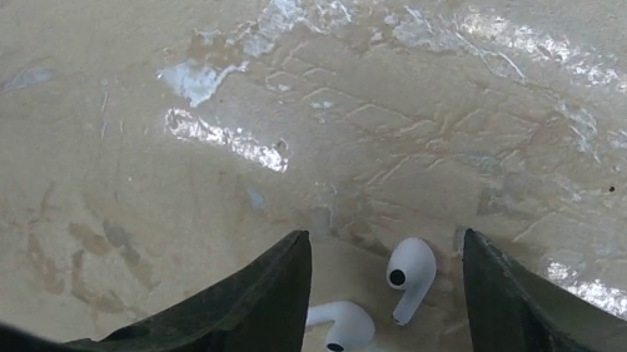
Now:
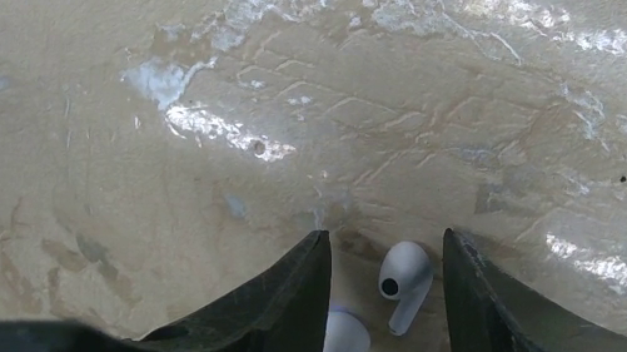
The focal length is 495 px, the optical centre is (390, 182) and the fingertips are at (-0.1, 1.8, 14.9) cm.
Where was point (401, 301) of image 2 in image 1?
[405, 293]
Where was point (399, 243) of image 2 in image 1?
[407, 239]
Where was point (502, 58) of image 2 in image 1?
[507, 75]
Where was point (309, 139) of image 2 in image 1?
[328, 140]
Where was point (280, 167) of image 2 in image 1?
[300, 164]
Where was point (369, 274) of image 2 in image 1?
[377, 267]
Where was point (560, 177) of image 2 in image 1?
[555, 184]
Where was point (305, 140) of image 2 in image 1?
[325, 141]
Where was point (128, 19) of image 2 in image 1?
[168, 23]
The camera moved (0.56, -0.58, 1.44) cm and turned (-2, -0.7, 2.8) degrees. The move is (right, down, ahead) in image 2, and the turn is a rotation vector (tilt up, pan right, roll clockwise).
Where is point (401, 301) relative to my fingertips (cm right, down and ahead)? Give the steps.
Same point in image 1: (405, 293)
Lens distortion: small
With the camera's turn undone = (405, 293) rotated by (2, 0.7, -2.8) degrees = (416, 274)
Disparity in y = 274 - 301 = -27 px
Pixels from centre = 274 - 182 = 92 px
Depth = (focal length · move down - pixels from centre · move ahead) / disparity = (495 · (-0.58) - 92 · 1.44) / (-27) = (-287.1 - 132.48) / (-27) = -419.58 / (-27) = 15.5 cm
Right of the camera = (x - centre x) · depth / focal length = (401 - 390) · 15.5 / 495 = 0.3 cm
Down from the camera = (y - centre y) · depth / focal length = (301 - 182) · 15.5 / 495 = 3.7 cm
From the fingertips = (right, down, depth) - fingertips = (0.3, 3.7, 15.5) - (-0.1, 1.8, 14.9) = (0.4, 1.9, 0.6) cm
Between the fingers? maybe
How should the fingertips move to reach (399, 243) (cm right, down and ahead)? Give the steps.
Same point in image 1: (407, 239)
Lens distortion: small
With the camera's turn undone = (407, 239) rotated by (2, 0.7, -2.8) degrees = (415, 221)
Disparity in y = 221 - 243 = -22 px
Pixels from centre = 221 - 182 = 39 px
Depth = (focal length · move down - pixels from centre · move ahead) / disparity = (495 · (-0.58) - 39 · 1.44) / (-22) = (-287.1 - 56.16) / (-22) = -343.26 / (-22) = 15.6 cm
Right of the camera = (x - centre x) · depth / focal length = (399 - 390) · 15.6 / 495 = 0.3 cm
Down from the camera = (y - centre y) · depth / focal length = (243 - 182) · 15.6 / 495 = 1.9 cm
From the fingertips = (right, down, depth) - fingertips = (0.3, 1.9, 15.6) - (-0.1, 1.8, 14.9) = (0.4, 0.1, 0.7) cm
Between the fingers? yes
